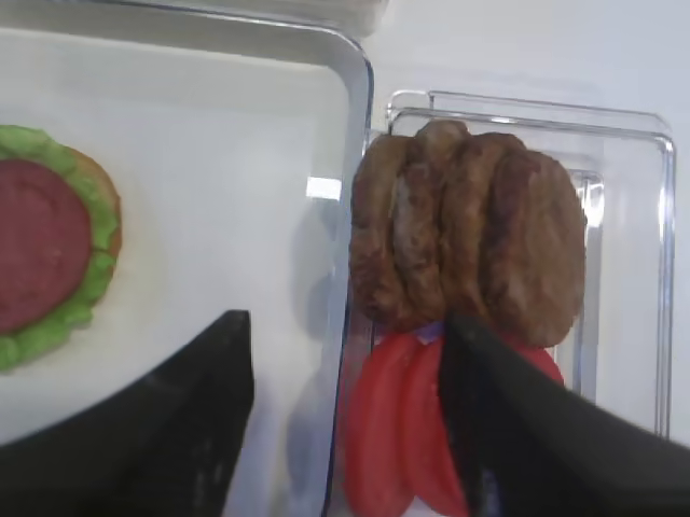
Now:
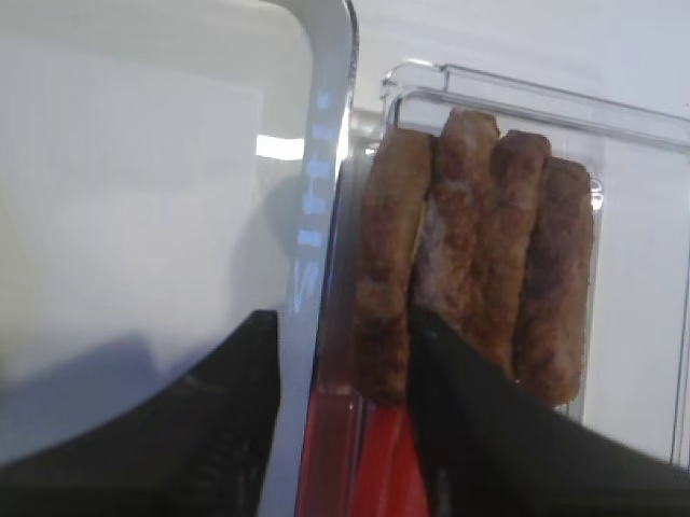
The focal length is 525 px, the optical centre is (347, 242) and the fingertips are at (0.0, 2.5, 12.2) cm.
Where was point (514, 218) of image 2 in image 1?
[467, 187]
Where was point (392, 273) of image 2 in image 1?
[371, 221]
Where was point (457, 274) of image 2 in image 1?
[418, 222]
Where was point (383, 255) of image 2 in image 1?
[364, 211]
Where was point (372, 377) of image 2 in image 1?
[363, 294]
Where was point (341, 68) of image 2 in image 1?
[361, 105]
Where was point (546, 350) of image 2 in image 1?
[501, 283]
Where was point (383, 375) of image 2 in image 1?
[371, 292]
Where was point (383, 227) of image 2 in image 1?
[364, 193]
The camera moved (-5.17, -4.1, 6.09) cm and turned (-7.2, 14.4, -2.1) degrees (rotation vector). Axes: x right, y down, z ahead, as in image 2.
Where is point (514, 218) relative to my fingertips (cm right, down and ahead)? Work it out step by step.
Match in image 1: (467, 187)
Lens distortion: small
Corrected for the turn = (467, 187) rotated by (7.2, -14.4, 2.1) degrees = (337, 123)
Shift in x = 337 - 514 = -177 px
Pixels from centre = 337 - 347 = -10 px
Depth = (focal length · move right - pixels from centre · move ahead) / shift = (525 · (-5.17) - (-10) · 6.09) / (-177) = (-2714.25 - (-60.9)) / (-177) = -2653.35 / (-177) = 15.0 cm
Right of the camera = (x - centre x) · depth / focal length = (514 - 347) · 15.0 / 525 = 4.8 cm
Down from the camera = (y - centre y) · depth / focal length = (218 - 242) · 15.0 / 525 = -0.7 cm
Offset = (right, down, depth) - fingertips = (4.8, -0.7, 15.0) - (0.0, 2.5, 12.2) = (4.8, -3.2, 2.8) cm
Is that point where the fingertips would close? no
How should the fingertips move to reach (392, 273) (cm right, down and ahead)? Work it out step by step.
Match in image 1: (371, 221)
Lens distortion: small
Corrected for the turn = (371, 221) rotated by (7.2, -14.4, 2.1) degrees = (239, 151)
Shift in x = 239 - 392 = -153 px
Pixels from centre = 239 - 347 = -108 px
Depth = (focal length · move right - pixels from centre · move ahead) / shift = (525 · (-5.17) - (-108) · 6.09) / (-153) = (-2714.25 - (-657.72)) / (-153) = -2056.53 / (-153) = 13.4 cm
Right of the camera = (x - centre x) · depth / focal length = (392 - 347) · 13.4 / 525 = 1.1 cm
Down from the camera = (y - centre y) · depth / focal length = (273 - 242) · 13.4 / 525 = 0.8 cm
Offset = (right, down, depth) - fingertips = (1.1, 0.8, 13.4) - (0.0, 2.5, 12.2) = (1.1, -1.7, 1.2) cm
Is that point where the fingertips would close? no
